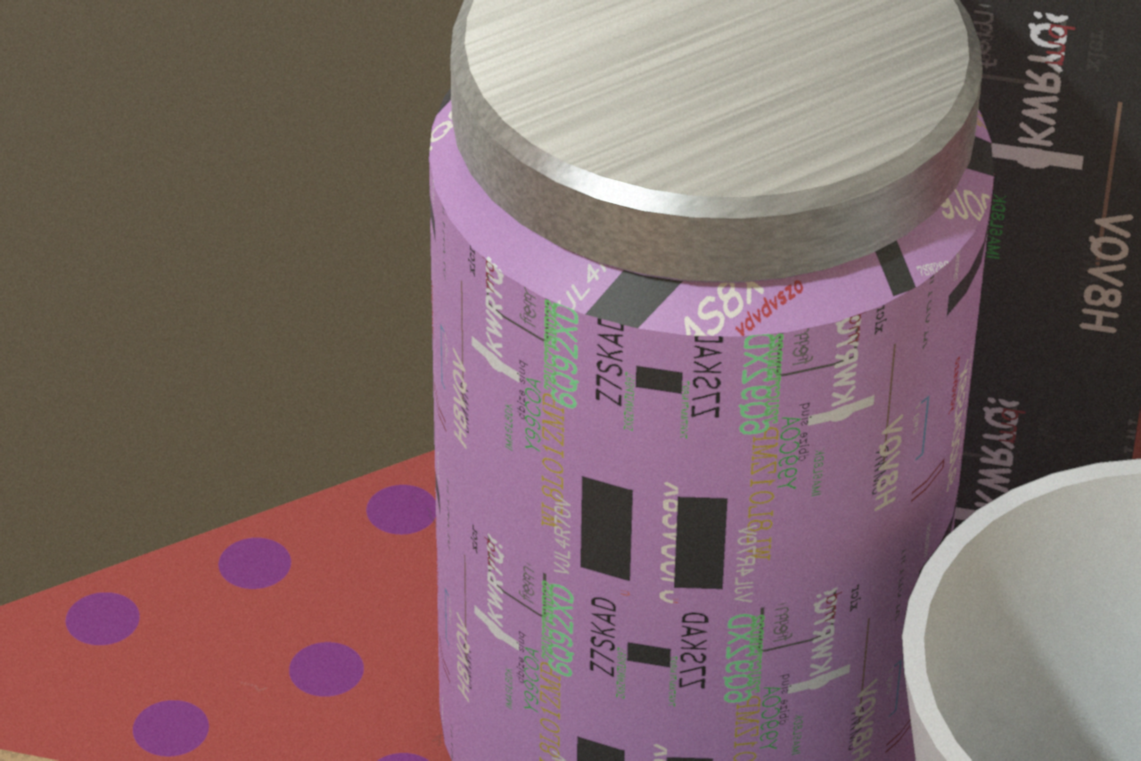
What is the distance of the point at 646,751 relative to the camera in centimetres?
54.9

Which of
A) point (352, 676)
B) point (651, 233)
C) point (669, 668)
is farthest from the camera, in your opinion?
point (352, 676)

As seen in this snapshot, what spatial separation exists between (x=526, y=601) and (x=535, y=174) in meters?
0.079

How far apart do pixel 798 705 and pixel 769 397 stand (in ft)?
0.212

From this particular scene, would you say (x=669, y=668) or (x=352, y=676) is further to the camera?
(x=352, y=676)

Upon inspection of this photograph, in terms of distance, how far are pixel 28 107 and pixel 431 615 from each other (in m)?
0.381

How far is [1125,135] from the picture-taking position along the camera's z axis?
55.7cm

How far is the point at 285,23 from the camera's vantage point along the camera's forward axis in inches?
39.10

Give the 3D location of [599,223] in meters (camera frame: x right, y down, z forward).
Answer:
(0.004, -0.021, 0.488)

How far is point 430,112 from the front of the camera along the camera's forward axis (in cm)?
104.0

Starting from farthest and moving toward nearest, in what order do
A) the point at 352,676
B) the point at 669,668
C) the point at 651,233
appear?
the point at 352,676 > the point at 669,668 > the point at 651,233

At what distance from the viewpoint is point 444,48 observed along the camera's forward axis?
1028 millimetres

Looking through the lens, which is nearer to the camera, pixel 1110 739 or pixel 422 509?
pixel 1110 739

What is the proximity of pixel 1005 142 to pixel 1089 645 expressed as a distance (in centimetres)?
7.8

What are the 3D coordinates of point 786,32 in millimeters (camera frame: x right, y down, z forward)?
(30, -49, 510)

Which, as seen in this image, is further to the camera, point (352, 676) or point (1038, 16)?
point (352, 676)

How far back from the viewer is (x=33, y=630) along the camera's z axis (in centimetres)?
62.0

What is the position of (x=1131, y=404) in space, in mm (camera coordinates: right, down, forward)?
(91, 4, 592)

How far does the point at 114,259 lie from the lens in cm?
101.5

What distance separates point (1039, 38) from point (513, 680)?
0.412 ft

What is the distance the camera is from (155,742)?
0.601 m

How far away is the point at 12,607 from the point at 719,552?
6.19 inches

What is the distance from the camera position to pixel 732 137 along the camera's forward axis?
49.2 cm
